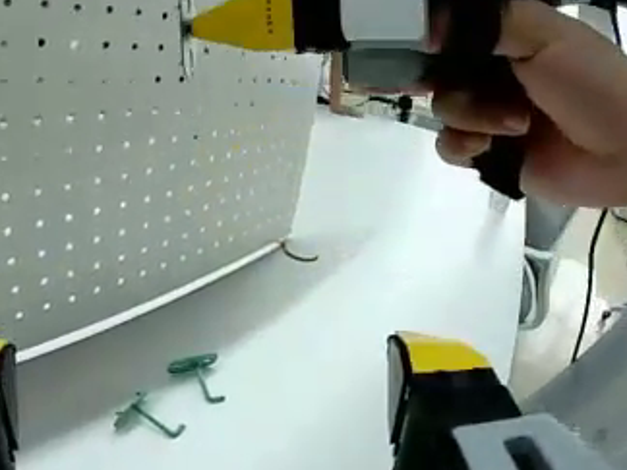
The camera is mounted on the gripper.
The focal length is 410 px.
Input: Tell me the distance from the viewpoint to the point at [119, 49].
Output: 24.2 centimeters.
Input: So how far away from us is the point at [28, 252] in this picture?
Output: 24.3 centimeters.
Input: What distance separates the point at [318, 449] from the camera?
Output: 29.3 centimeters.
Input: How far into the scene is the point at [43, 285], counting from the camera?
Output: 26.6 centimeters.
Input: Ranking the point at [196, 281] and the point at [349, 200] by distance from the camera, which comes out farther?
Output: The point at [349, 200].
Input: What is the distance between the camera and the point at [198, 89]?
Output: 32.8 centimeters.
